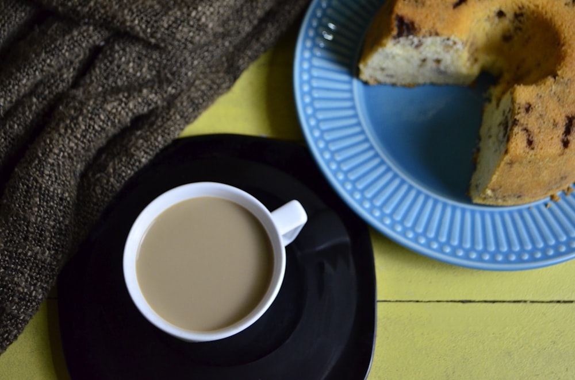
What's the white ceramic mug at (271,223)'s width? Report lengths in m. Answer in JSON.
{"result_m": 0.082}
Estimate the camera's range to the mug handle at (289,220). Report lengths in m. Answer in JSON.
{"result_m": 0.391}
In the real world, how wide is the mug handle at (289,220)? Report lengths in m. Answer in JSON.
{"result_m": 0.018}
